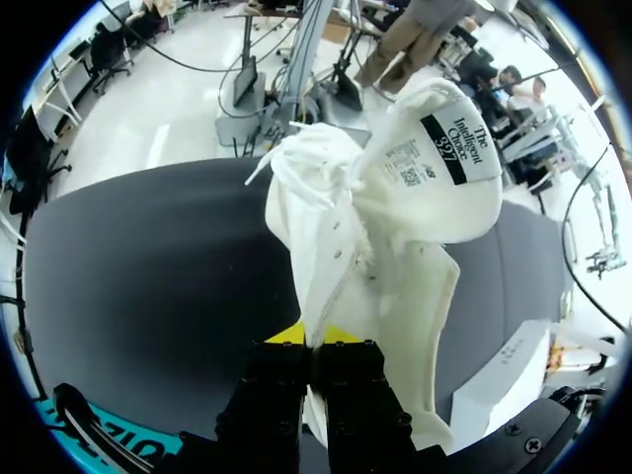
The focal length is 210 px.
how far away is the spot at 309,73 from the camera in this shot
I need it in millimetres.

714 millimetres from the camera.

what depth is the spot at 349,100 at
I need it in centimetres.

The spot at 349,100 sits about 89.1 centimetres away.

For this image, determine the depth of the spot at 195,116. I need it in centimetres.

It's about 109.2 centimetres away.

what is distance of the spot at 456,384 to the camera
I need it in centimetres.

I'd estimate 25.3 centimetres.

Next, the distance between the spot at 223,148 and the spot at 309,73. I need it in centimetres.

About 63.7 centimetres, straight-line.

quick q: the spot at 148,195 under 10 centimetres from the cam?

no

